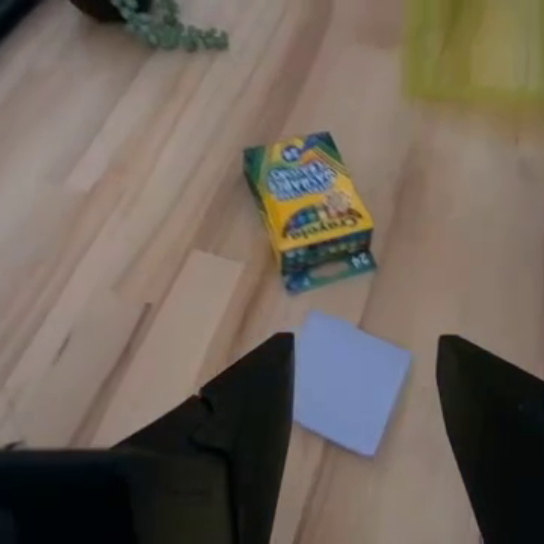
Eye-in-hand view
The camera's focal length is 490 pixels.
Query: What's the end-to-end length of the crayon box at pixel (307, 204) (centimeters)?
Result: 11.9
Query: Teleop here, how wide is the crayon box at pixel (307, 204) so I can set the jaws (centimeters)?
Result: 7.4
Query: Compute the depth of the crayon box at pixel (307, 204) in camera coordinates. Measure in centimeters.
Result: 36.5
